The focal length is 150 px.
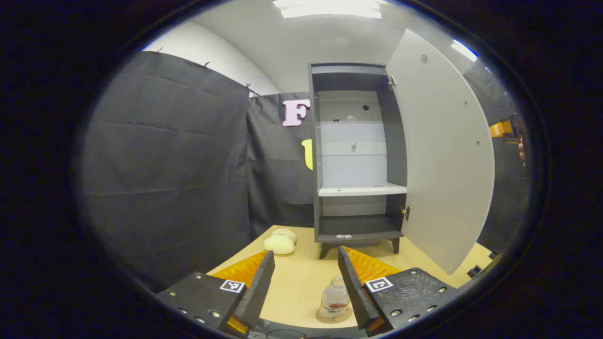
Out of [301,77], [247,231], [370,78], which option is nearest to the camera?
[370,78]

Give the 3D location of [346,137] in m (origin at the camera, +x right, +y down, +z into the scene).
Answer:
(0.267, -0.234, 0.838)

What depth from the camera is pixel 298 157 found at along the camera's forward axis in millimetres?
1352

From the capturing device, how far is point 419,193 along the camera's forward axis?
399 millimetres

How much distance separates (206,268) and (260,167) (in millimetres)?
1113

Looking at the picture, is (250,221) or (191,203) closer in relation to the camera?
(191,203)

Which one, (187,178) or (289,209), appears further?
(289,209)

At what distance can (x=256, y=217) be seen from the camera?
132.6 centimetres

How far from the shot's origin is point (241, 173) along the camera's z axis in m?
1.30

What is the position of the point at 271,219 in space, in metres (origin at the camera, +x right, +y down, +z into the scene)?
(-0.277, 0.499, 1.317)

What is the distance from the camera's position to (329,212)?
83.6 cm

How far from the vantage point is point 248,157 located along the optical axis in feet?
4.46

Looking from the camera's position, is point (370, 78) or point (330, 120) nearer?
point (370, 78)

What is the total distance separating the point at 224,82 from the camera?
1.08m

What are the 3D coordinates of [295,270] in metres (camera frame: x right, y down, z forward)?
(-0.026, 0.492, 0.531)

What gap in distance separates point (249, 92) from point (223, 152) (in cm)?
104.3

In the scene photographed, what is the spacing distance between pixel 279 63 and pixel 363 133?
2256 millimetres

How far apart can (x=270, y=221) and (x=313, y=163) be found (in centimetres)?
98.9

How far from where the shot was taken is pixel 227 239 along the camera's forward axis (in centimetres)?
100.7

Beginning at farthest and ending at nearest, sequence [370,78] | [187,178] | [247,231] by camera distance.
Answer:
[247,231]
[187,178]
[370,78]

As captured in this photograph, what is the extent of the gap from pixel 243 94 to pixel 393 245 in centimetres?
192.5

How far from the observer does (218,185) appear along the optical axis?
3.424 ft

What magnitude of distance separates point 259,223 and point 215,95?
1.41 metres
